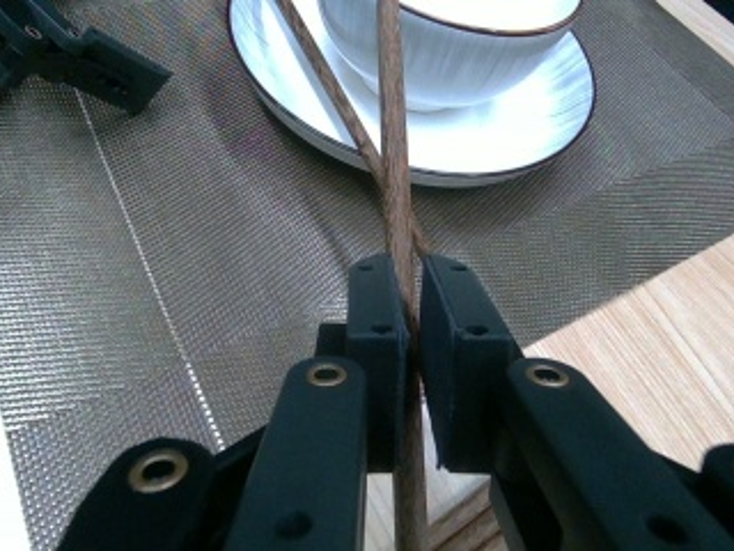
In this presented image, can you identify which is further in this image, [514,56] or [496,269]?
[496,269]

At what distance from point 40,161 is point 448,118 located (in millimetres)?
184

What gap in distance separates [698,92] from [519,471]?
350 mm

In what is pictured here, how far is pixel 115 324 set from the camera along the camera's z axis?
173 mm

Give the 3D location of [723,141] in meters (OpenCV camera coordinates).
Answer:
(0.214, -0.081, 0.302)

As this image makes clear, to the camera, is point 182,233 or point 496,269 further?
point 496,269

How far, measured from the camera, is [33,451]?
0.487 ft

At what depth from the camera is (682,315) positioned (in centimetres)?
22.6

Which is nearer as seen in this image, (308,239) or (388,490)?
(388,490)

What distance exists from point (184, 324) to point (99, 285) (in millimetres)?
35

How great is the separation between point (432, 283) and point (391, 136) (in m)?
0.05

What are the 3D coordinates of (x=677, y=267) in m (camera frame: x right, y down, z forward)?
(0.149, -0.004, 0.241)

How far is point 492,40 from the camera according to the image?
0.18 m

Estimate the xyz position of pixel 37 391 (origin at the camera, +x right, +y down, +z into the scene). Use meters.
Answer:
(-0.106, 0.037, 0.157)

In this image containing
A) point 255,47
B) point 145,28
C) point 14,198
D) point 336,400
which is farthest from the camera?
point 145,28

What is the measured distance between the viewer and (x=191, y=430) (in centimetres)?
16.0

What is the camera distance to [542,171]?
0.840 feet

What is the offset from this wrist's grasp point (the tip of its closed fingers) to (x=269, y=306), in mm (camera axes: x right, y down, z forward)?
(-43, 5, 75)

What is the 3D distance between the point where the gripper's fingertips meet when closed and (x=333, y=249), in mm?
98

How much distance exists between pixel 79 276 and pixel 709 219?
0.979 ft

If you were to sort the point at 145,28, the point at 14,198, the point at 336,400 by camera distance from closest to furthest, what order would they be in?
the point at 336,400 → the point at 14,198 → the point at 145,28

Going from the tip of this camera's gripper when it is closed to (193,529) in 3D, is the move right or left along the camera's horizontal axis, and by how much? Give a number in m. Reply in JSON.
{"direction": "left", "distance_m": 0.024}

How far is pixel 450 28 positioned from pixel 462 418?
0.484 feet

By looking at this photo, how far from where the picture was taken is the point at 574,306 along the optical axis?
0.709 feet

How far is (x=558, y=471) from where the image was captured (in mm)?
56

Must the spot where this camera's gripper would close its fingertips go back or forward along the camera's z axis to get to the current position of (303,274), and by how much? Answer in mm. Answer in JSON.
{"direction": "forward", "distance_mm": 85}

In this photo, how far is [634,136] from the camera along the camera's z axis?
285 mm
